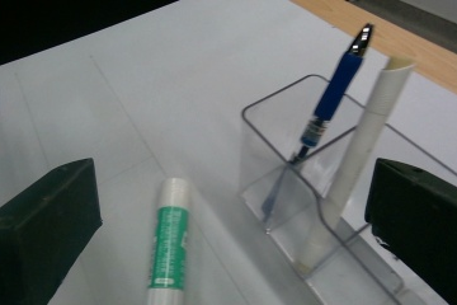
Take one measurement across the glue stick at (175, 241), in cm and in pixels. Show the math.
True size ≈ 2.4 cm
Endpoints: (154, 240), (187, 242)
Size in pixels = √((187 − 154)² + (242 − 240)²) = 33 px
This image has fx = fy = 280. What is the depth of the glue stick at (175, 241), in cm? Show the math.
Distance = focal length × true size / size in pixels = 280 × 2.4 / 33 = 20.4 cm
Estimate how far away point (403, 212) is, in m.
0.08
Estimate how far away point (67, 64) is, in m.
0.36
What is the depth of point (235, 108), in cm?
29.8
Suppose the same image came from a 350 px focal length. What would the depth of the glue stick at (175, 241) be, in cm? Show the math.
Distance = focal length × true size / size in pixels = 350 × 2.4 / 33 = 25.5 cm
